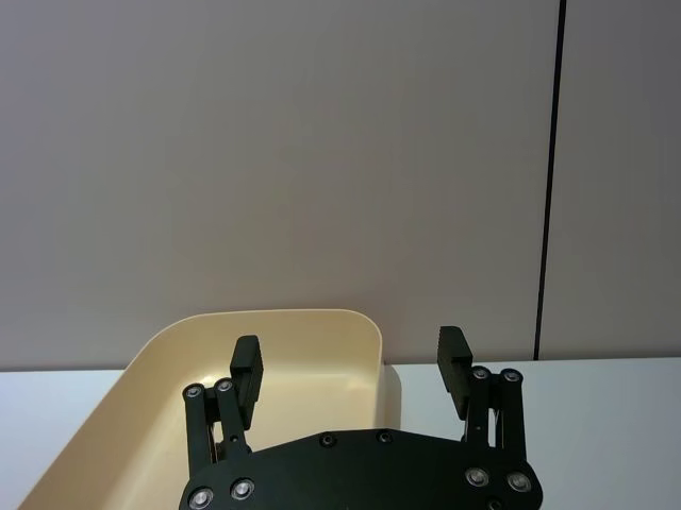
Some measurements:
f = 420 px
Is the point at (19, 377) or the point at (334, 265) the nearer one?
the point at (334, 265)
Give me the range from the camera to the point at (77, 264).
43.4 cm
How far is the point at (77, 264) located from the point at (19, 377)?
23.5 cm
